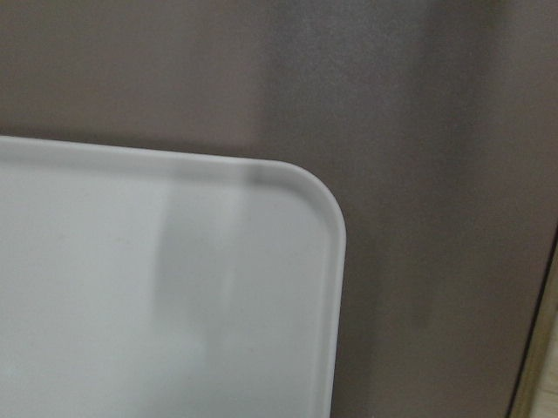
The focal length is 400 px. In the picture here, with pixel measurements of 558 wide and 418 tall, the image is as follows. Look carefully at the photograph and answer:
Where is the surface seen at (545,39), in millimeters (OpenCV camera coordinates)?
(128, -81, 193)

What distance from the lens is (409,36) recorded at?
0.641 ft

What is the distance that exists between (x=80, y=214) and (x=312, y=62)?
0.14 meters

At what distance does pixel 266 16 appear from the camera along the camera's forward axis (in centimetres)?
19.8

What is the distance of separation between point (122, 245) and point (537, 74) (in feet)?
0.71

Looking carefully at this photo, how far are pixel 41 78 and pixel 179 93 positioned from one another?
0.231 ft

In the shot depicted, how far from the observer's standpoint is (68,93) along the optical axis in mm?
201

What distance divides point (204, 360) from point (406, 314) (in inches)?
3.86

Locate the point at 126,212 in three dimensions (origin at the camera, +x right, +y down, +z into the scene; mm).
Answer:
(-74, 2, 196)

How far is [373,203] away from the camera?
19.4 centimetres

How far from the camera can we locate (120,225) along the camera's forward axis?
0.20 meters

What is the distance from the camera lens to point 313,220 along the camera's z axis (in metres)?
0.19

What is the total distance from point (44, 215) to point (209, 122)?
0.304ft

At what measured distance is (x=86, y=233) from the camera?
19.5 centimetres

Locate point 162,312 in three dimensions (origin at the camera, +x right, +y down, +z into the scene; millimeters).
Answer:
(-56, 50, 192)

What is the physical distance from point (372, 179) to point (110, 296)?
0.452ft

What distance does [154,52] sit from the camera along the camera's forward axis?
0.20m

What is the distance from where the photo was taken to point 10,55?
0.663ft
